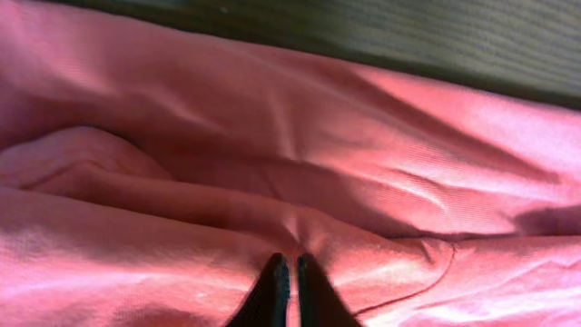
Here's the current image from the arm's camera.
- You're trying to reach the cloth seen at <206, 153>. Move left or right?
- Left.
- I want to point straight at the cloth seen at <206, 153>. In my camera view, up or down?
- Up.
- how far forward along the gripper's axis is the cloth seen at <206, 153> relative to the finger tips
I need it in centimeters.
- 3.4cm.
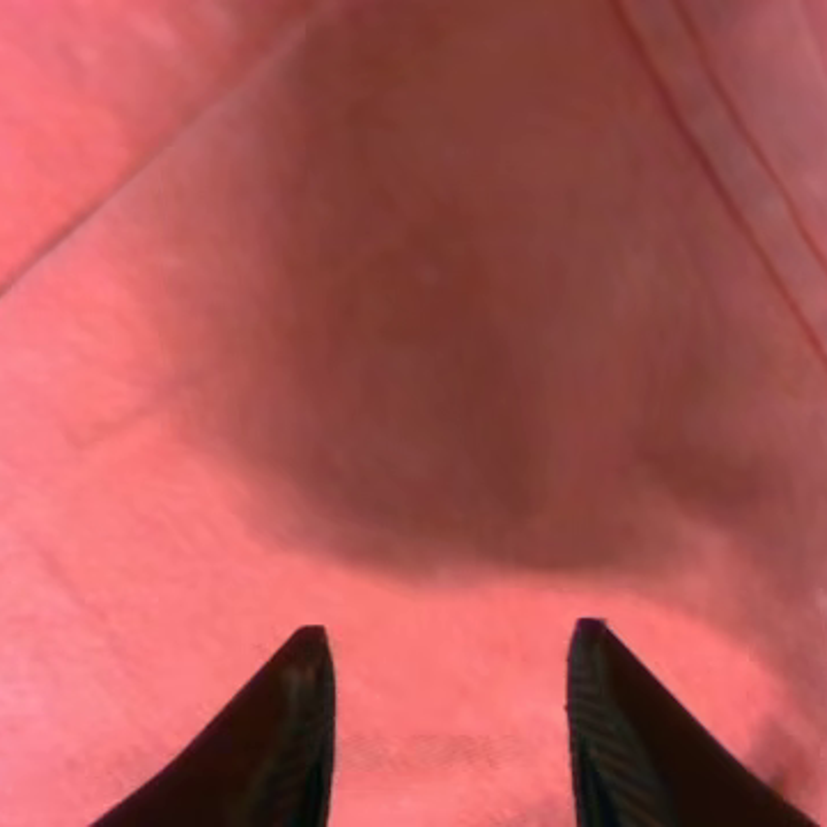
- I want to point straight at the cloth seen at <389, 320>. In my camera view, up or down?
- Up.
- how far forward along the gripper's axis is the cloth seen at <389, 320> relative to the finger tips
I need it in centimeters.
- 3.4cm.
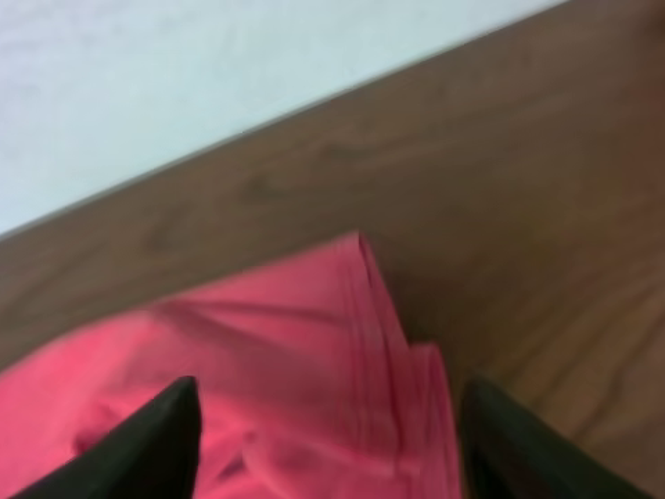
- I want to point straight at the cloth seen at <329, 427>. In my camera view, up or down?
- Down.
- how far forward along the gripper's axis is the cloth seen at <329, 427> relative to the finger tips
I need it in centimeters.
- 10.6cm.
